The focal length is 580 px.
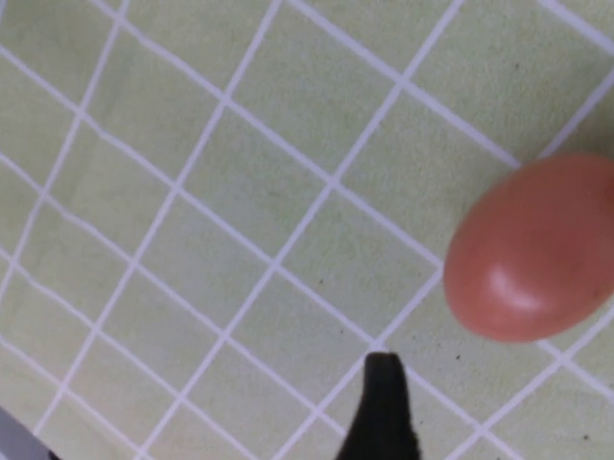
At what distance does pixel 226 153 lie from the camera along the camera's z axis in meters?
0.218

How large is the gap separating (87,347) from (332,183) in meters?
0.149

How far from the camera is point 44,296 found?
27.3 centimetres

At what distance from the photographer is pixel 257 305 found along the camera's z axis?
0.774 ft

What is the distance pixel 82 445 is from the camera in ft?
0.982

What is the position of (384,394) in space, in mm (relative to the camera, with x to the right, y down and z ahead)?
(14, 26, 97)

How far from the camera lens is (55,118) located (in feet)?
0.778

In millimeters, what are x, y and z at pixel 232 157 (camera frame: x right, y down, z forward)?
(-25, -30, 218)

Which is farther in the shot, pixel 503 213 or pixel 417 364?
pixel 417 364

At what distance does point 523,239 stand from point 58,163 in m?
0.187

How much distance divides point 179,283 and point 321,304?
0.206ft

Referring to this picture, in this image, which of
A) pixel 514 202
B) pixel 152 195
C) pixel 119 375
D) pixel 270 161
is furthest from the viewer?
pixel 119 375

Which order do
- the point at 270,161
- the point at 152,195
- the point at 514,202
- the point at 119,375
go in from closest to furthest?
the point at 514,202, the point at 270,161, the point at 152,195, the point at 119,375

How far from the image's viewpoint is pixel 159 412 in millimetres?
274

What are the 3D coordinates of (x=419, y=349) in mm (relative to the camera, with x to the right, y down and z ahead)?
(46, 43, 219)

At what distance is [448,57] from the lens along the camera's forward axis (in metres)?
0.183

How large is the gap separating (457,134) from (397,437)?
0.128m

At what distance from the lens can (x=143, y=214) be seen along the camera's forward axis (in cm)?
23.9

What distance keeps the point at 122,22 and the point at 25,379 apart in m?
0.188

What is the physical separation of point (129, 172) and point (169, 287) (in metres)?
0.051

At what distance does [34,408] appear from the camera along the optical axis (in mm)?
303

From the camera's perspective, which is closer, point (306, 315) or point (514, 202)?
point (514, 202)

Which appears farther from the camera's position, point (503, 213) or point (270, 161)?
point (270, 161)
